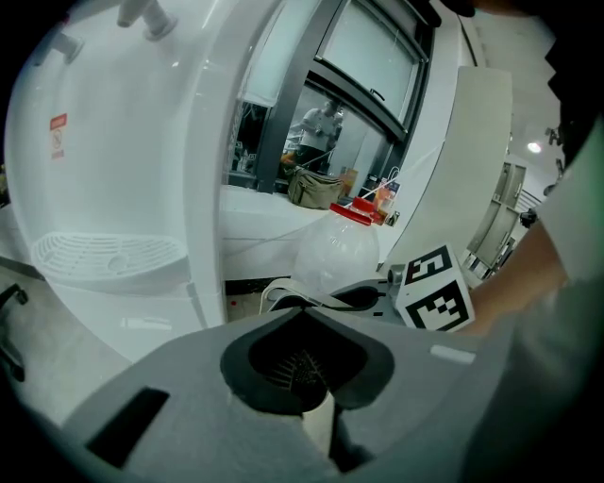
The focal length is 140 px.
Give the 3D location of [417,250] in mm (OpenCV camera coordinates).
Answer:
(815, 86, 842)

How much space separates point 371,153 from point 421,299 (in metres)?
1.29

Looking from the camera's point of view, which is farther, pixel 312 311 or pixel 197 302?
pixel 197 302

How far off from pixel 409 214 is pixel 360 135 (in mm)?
684

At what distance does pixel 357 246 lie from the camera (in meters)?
0.37

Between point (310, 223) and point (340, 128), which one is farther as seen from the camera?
point (340, 128)

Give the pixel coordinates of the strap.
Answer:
[280, 283]

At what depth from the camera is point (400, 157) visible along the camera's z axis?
2.912 ft

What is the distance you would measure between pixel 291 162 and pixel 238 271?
0.71 metres

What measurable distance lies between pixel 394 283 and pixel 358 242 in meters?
0.21

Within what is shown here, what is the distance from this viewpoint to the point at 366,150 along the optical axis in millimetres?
988

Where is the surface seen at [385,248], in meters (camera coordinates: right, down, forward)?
(0.623, 0.077, 0.975)

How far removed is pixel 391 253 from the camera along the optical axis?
3.335ft

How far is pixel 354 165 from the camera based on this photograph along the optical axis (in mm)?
1045

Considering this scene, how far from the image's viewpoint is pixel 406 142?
2.703 feet

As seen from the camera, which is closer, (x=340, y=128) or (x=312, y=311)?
(x=312, y=311)

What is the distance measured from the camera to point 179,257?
0.344 ft

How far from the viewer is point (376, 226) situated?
2.669 feet
